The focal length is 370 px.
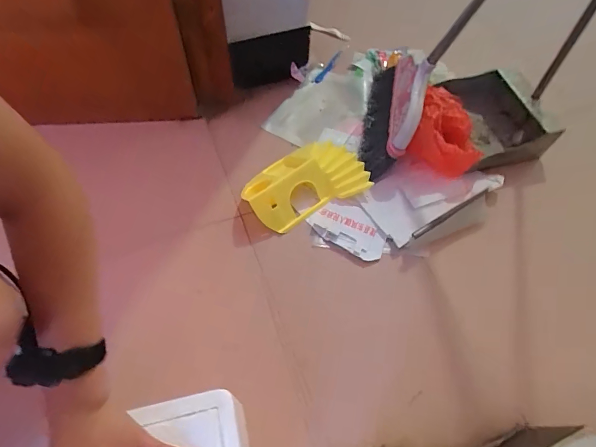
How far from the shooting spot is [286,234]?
688 millimetres

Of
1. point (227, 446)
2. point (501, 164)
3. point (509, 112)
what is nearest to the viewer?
point (227, 446)

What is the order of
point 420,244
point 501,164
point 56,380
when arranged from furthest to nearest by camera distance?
point 501,164 > point 420,244 > point 56,380

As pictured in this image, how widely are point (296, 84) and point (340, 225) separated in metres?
0.39

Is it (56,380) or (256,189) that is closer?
(56,380)

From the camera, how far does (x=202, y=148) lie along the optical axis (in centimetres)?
85.8

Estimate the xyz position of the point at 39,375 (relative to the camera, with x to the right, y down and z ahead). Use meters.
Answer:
(-0.237, 0.140, 0.337)

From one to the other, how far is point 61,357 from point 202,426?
15.8cm

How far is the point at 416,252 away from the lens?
0.69m

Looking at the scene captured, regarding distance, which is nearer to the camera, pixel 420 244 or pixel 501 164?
pixel 420 244

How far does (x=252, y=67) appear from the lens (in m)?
0.86

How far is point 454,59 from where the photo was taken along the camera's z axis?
2.567 ft

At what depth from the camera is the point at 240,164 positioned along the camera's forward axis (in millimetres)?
889

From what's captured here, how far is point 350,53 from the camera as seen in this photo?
0.90 m

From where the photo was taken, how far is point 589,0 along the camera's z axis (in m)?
0.67

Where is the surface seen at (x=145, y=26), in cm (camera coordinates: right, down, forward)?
(-28.8, -37.3, 69.5)

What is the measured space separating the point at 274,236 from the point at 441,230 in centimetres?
31.2

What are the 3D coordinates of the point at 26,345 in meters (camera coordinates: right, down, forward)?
(-0.258, 0.116, 0.350)

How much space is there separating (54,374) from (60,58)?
2.179 ft

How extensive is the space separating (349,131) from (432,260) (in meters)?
0.33

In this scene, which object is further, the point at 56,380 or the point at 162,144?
the point at 162,144

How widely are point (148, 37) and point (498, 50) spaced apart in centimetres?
71.3

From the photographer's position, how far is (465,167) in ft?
2.37
